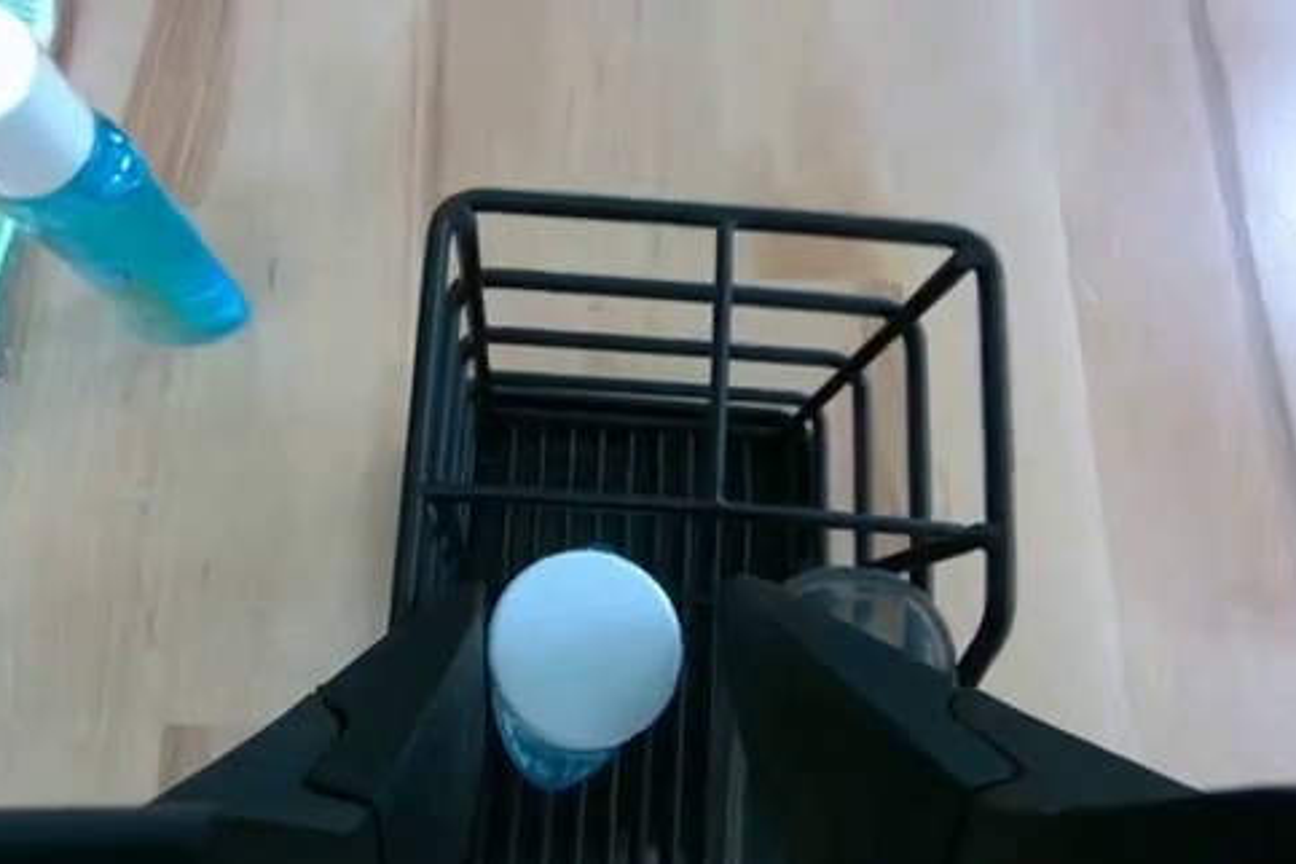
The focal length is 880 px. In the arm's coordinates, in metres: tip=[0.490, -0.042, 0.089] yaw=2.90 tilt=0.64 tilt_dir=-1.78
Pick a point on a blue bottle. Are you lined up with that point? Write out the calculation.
Blue bottle: pixel (586, 661)
Spot straight below the gripper: (625, 622)
Gap right in the picture ≈ -0.005 m
Gap up in the picture ≈ -0.005 m
Picture right, in the arm's axes = (cos(yaw), sin(yaw)) = (cos(2.90), sin(2.90)) = (-0.971, 0.239)
Picture up, in the arm's axes = (-sin(yaw), cos(yaw)) = (-0.239, -0.971)
Move = gap right × picture right + gap up × picture up = -0.005 × (-0.971, 0.239) + (-0.005) × (-0.239, -0.971) = (0.006, 0.004) m
Goal = tip + move = (0.490, -0.042) + (0.006, 0.004) = (0.496, -0.038) m
Distance to move = √(0.006² + 0.004²) = 0.007 m
Lined up (within 0.02 m)? 0.007 < 0.02, so yes
